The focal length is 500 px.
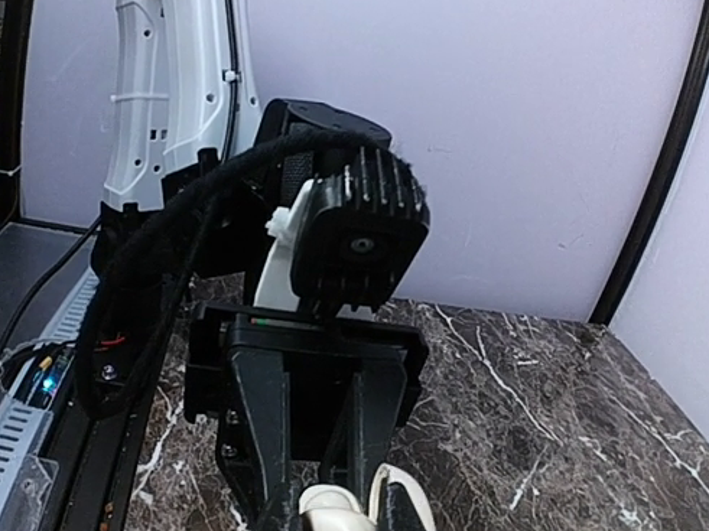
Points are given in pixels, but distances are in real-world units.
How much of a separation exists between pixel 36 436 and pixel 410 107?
583 millimetres

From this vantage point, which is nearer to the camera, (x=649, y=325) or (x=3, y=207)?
(x=3, y=207)

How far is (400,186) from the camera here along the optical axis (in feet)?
0.470

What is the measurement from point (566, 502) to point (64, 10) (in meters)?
0.811

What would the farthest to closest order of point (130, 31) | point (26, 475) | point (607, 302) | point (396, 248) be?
point (607, 302) → point (130, 31) → point (26, 475) → point (396, 248)

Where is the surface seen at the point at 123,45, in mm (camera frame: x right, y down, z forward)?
(-191, -183, 352)

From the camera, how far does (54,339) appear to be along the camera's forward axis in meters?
0.426

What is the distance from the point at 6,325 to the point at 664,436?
2.594 feet

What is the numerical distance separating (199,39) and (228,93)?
0.041m

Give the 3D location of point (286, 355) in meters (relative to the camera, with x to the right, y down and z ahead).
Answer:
(-0.025, 0.034, 0.182)

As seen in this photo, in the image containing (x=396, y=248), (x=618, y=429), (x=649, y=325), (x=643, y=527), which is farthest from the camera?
(x=649, y=325)

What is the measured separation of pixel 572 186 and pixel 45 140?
802mm

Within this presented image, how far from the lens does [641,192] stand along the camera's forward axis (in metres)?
0.777

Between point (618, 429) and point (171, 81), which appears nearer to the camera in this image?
point (171, 81)

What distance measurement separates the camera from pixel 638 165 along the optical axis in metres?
0.752

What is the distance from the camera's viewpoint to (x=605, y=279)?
849 mm

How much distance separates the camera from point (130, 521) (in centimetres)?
29.4

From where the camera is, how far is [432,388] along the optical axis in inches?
21.09

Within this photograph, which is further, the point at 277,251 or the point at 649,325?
the point at 649,325

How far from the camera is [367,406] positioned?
0.572 ft

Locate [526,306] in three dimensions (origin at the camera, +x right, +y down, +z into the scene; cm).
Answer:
(30.4, 7.3, 84.1)

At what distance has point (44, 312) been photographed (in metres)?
0.458

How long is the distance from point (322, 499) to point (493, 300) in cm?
77.6
